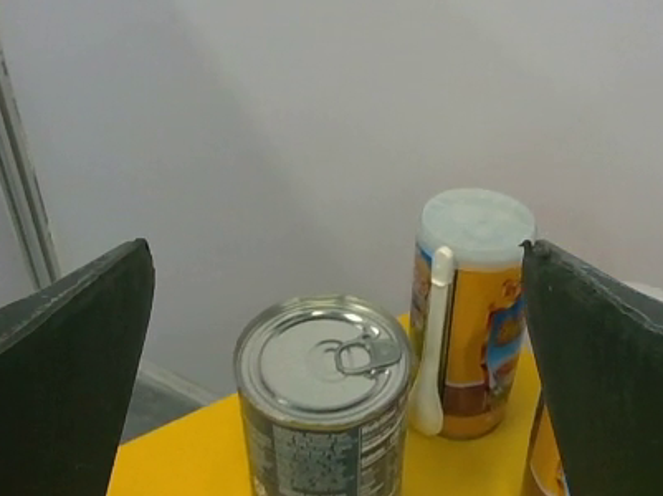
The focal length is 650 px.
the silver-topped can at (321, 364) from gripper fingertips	17 cm.
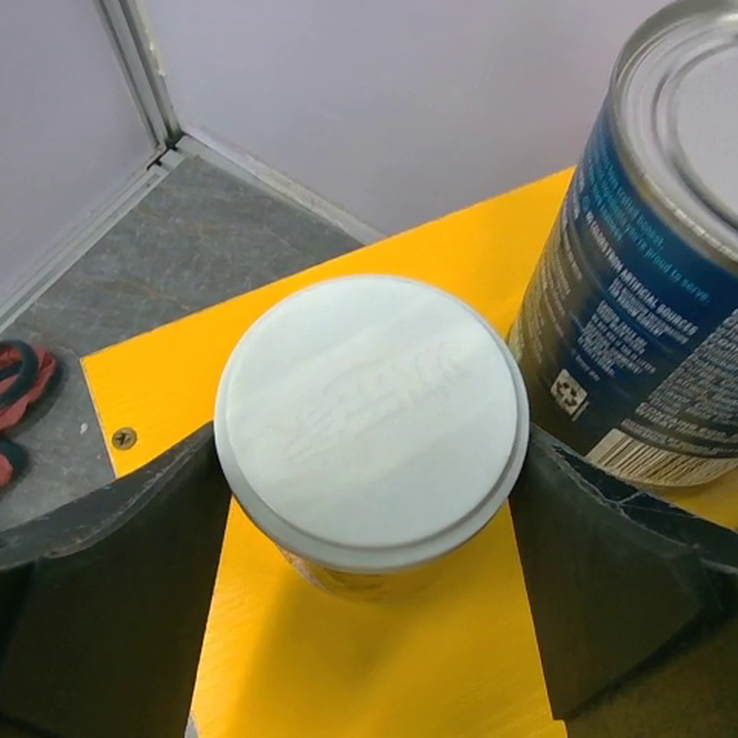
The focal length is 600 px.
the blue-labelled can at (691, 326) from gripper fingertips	8 cm.
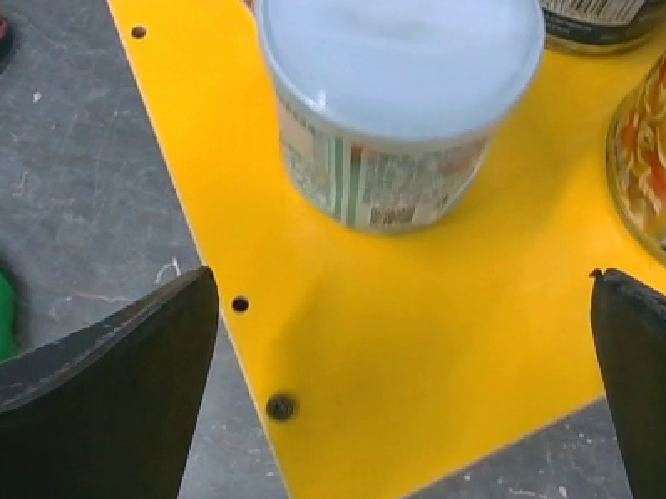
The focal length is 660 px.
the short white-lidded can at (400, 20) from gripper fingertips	6 cm.
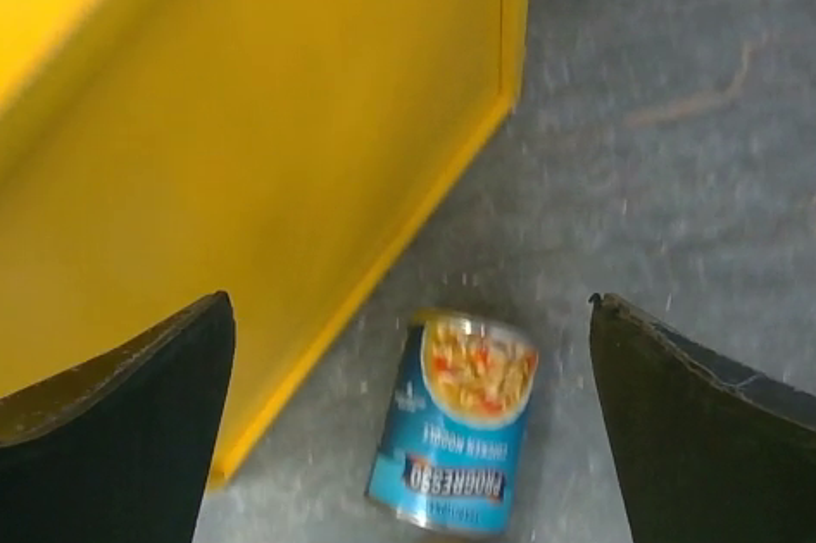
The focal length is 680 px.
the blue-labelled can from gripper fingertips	23 cm.
